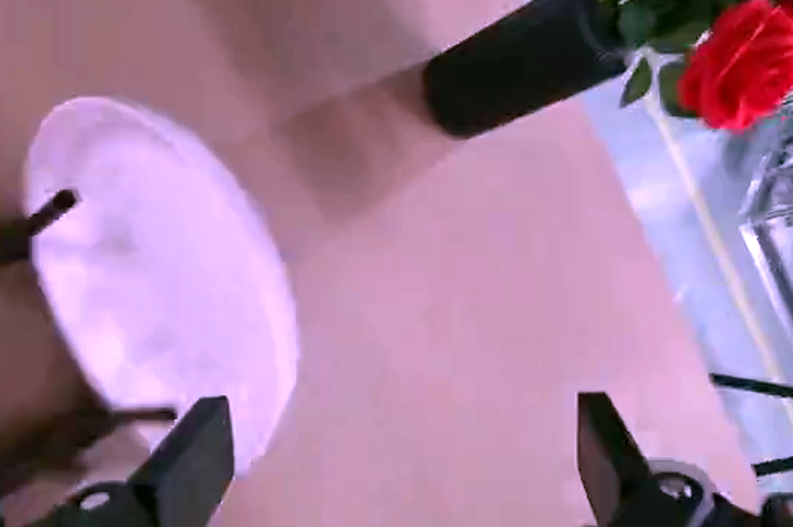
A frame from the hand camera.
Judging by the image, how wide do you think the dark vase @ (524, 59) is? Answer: The width across the dark vase @ (524, 59) works out to 0.090 meters.
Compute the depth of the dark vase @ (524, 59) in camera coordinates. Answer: In camera coordinates, the dark vase @ (524, 59) has a depth of 0.524 meters.
